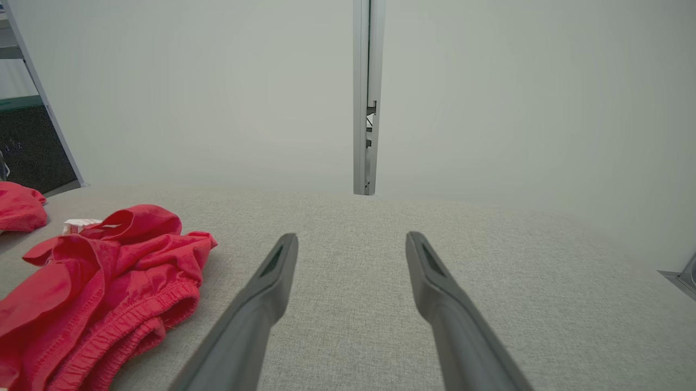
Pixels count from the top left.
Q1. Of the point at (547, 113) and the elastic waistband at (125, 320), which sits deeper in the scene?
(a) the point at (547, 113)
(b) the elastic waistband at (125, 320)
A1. a

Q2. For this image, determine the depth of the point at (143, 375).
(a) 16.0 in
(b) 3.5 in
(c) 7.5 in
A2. c

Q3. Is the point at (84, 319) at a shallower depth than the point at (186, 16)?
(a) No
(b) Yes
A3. b

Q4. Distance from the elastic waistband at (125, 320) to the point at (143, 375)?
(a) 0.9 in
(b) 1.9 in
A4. b

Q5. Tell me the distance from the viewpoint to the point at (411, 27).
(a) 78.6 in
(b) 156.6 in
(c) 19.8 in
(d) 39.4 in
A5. c

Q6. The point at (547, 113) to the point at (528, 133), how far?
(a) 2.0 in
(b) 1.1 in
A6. a

